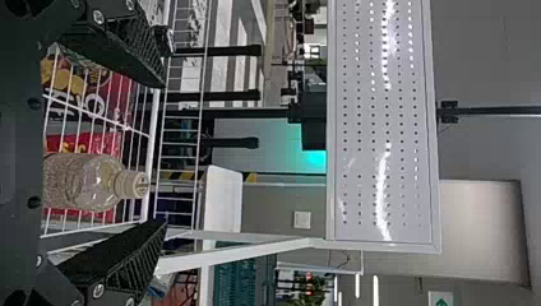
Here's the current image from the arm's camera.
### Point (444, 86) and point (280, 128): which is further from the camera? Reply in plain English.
I think point (444, 86).

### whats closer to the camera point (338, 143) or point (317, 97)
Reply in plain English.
Should be point (338, 143).

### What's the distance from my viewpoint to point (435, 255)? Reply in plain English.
It's roughly 6.4 feet from the lens.

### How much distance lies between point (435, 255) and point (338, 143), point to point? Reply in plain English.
~6.4 feet

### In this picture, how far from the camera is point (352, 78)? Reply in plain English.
Estimated at 1.7 feet.

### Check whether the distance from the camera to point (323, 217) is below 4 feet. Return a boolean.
false

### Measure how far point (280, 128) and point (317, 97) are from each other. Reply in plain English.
Approximately 2.6 feet.

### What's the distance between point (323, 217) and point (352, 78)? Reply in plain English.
Roughly 5.6 feet.

